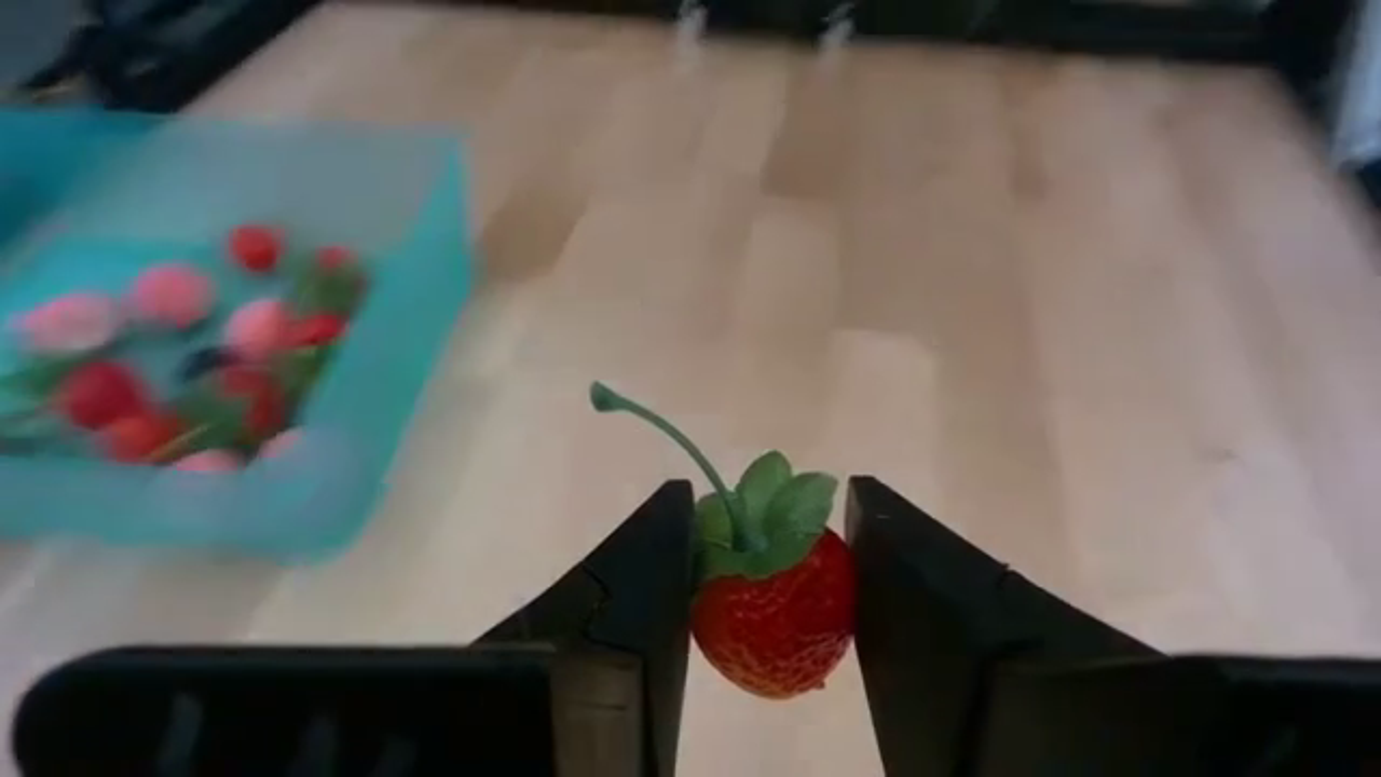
Reading the picture downward from its upper edge, which comes last, the fruit at (169,292) or the red strawberry at (145,430)?
Options: the fruit | the red strawberry
the red strawberry
A horizontal line sweeps up the photo from the bottom edge. Which of the fruit at (169,292) or the red strawberry at (145,430) does it touch first?
Options: the fruit | the red strawberry
the red strawberry
